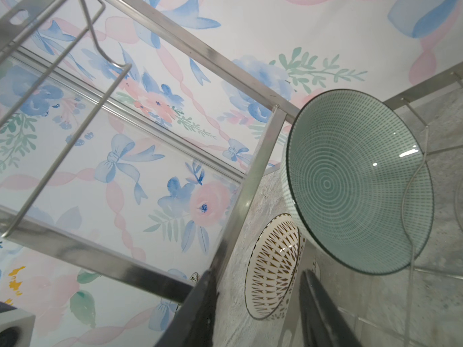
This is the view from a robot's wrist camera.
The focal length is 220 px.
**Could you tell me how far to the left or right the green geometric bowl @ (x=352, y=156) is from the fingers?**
Right by 8 cm.

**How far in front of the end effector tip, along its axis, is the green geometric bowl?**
10 cm.

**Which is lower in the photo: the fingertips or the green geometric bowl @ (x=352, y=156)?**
The fingertips.

